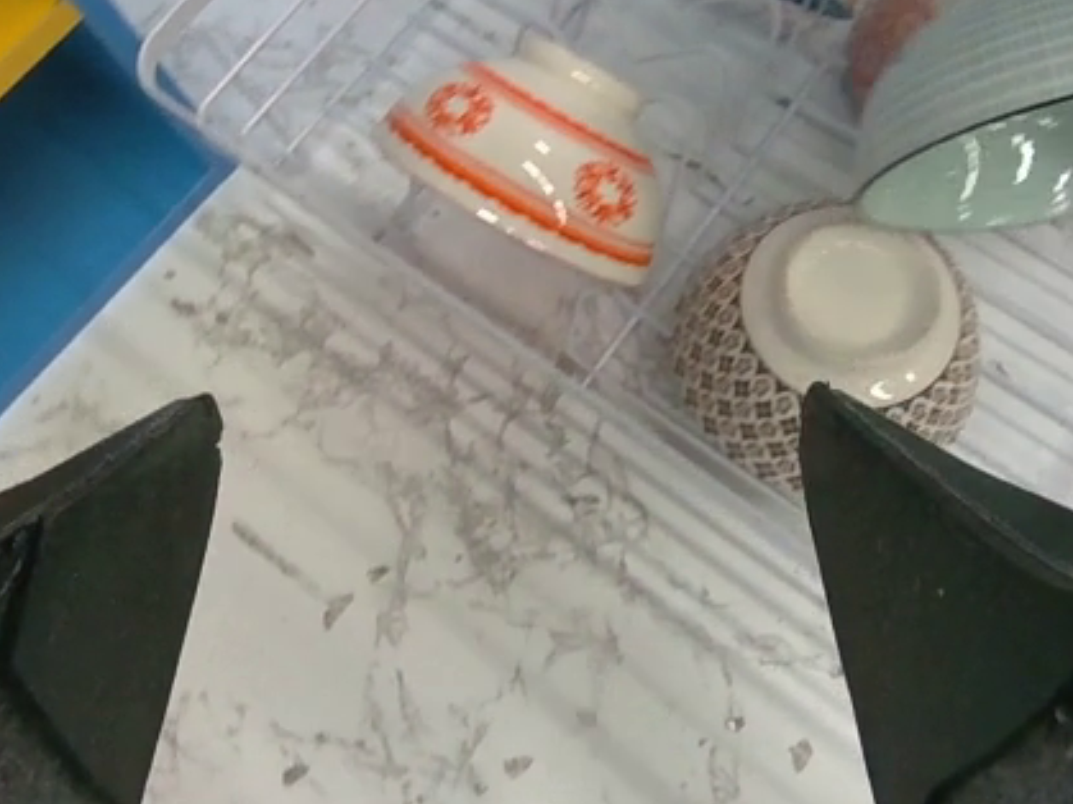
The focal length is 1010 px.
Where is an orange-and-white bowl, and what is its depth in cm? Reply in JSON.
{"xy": [523, 139], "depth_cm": 32.3}
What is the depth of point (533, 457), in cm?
41.4
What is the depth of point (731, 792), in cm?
36.3
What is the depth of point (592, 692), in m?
0.38
